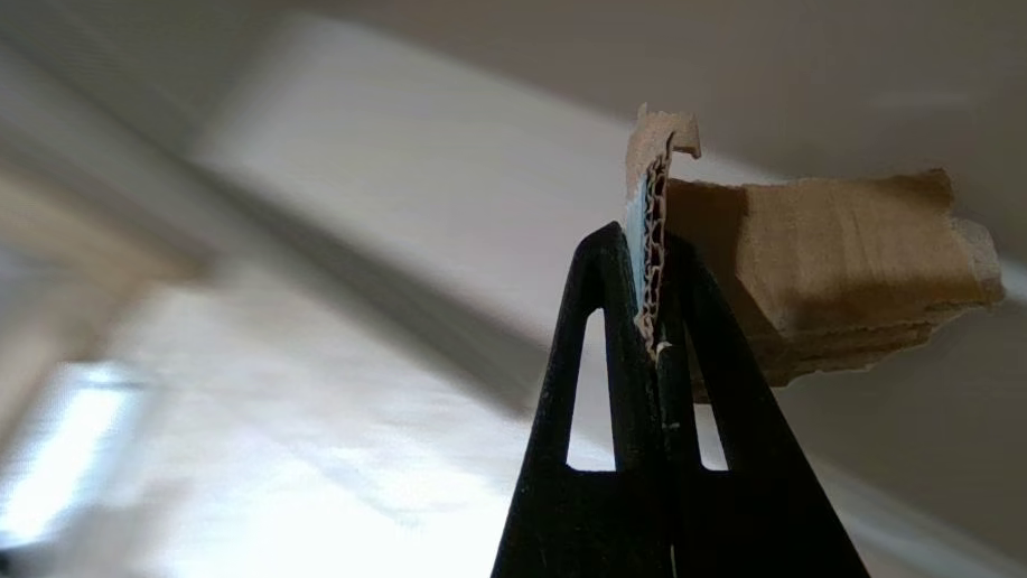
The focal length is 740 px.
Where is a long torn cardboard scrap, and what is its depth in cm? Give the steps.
Location: (845, 259)
Edges: (780, 384), (824, 180)
Size in the image = sqrt((824 - 780)**2 + (384 - 180)**2) = 209 px
Actual size ~ 4.1 cm
Depth = focal length * actual size / size in the image = 740 * 4.1 / 209 = 14.5 cm
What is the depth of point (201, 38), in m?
0.24
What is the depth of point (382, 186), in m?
0.23
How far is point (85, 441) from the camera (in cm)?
73.1
